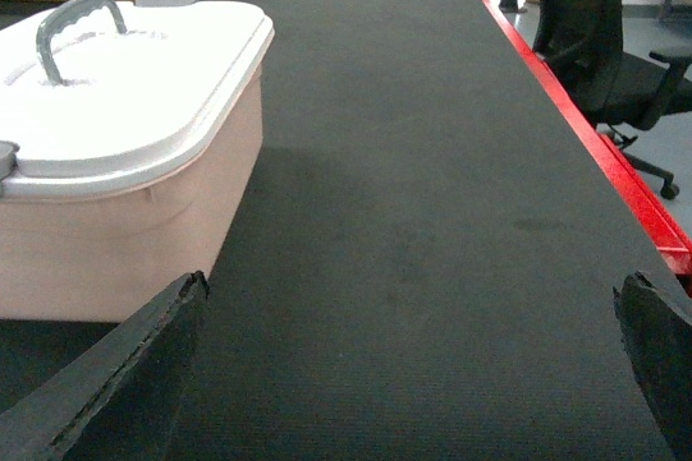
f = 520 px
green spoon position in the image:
not in frame
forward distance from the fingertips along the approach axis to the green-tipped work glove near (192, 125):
no green-tipped work glove in this image
